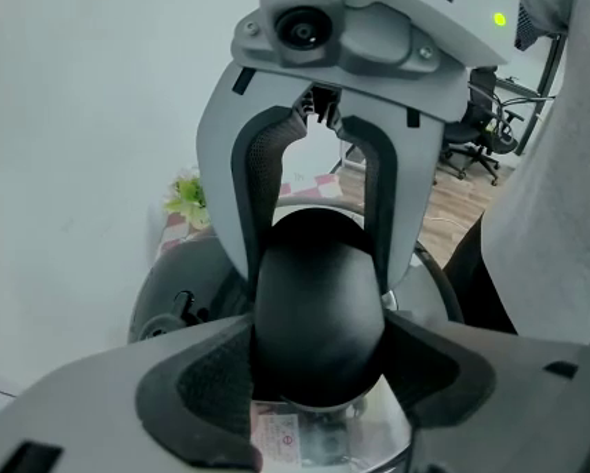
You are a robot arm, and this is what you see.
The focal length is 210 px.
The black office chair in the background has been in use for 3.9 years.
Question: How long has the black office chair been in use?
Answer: The black office chair has been in use for 3.9 years.

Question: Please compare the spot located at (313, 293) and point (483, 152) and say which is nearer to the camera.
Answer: spot located at (313, 293)

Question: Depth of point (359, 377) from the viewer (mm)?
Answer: 88

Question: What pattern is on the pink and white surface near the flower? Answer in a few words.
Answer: Checkered squares

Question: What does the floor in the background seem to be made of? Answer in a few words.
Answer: Wood or wood-look planks

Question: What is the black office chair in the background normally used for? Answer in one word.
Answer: Sitting

